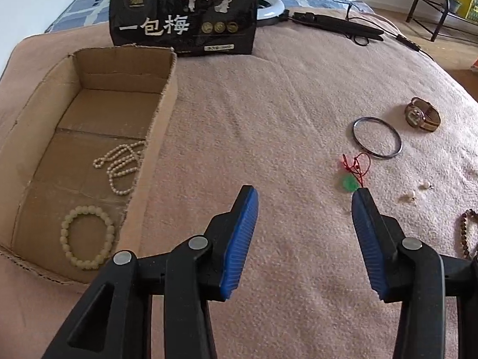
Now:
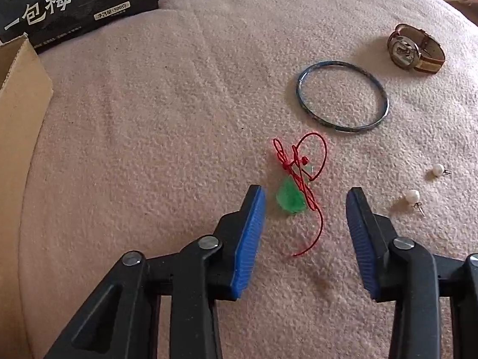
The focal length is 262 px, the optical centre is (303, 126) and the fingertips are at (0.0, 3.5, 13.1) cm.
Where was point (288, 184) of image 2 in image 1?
[349, 177]
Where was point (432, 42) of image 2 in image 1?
[434, 111]
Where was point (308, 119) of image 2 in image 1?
[358, 147]
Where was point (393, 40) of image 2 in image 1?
[409, 108]
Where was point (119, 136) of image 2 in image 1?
[247, 137]
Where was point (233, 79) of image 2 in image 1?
[315, 118]
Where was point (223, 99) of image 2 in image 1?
[311, 129]
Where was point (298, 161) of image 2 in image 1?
[355, 166]
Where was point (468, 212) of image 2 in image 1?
[443, 210]
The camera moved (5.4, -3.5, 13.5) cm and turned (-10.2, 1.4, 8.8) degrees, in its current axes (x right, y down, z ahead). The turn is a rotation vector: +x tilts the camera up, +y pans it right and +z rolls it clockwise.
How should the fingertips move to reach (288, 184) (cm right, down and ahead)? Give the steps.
Match in image 1: (349, 177)
Lens distortion: small
With the camera's turn undone = (349, 177) rotated by (10.2, -1.4, -8.8) degrees = (345, 123)
Shift in y = 123 − 184 = -61 px
Pixels from centre = 123 − 126 = -3 px
Depth = (focal length × move down − pixels from centre × move ahead) / shift = (262 × (-3.5) − (-3) × 13.5) / (-61) = (-917 − (-40.5)) / (-61) = -876.5 / (-61) = 14.4 cm
Right of the camera = (x − centre x) × depth / focal length = (288 − 303) × 14.4 / 262 = -0.8 cm
Down from the camera = (y − centre y) × depth / focal length = (184 − 126) × 14.4 / 262 = 3.2 cm
Offset = (right, down, depth) − fingertips = (-0.8, 3.2, 14.4) − (0.0, 3.5, 13.1) = (-0.8, -0.3, 1.3) cm
Between the fingers? maybe
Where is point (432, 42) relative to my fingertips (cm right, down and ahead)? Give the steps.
Match in image 1: (434, 111)
Lens distortion: too large to triangulate
Depth by eye ≈ 24.0 cm
Right of the camera ≈ 13.6 cm
Down from the camera ≈ -8.9 cm
Offset = (right, down, depth) − fingertips = (13.6, -8.9, 24.0) − (0.0, 3.5, 13.1) = (13.6, -12.4, 10.9) cm
Between the fingers? no
